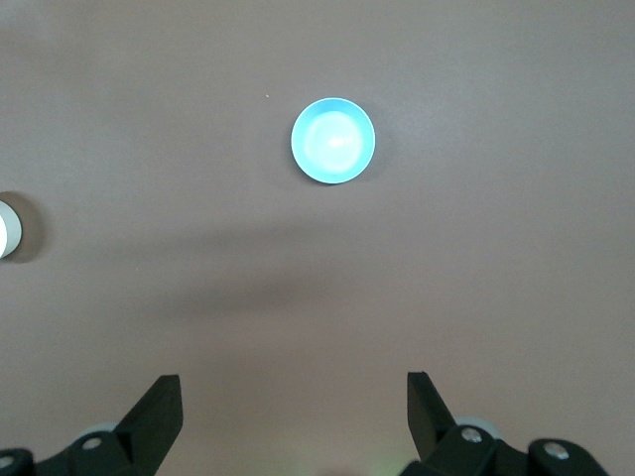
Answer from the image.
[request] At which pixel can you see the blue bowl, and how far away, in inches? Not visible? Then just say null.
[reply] x=334, y=142, 23 inches
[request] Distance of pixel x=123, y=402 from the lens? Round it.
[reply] approximately 27 inches
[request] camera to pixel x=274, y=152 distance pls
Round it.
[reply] approximately 23 inches
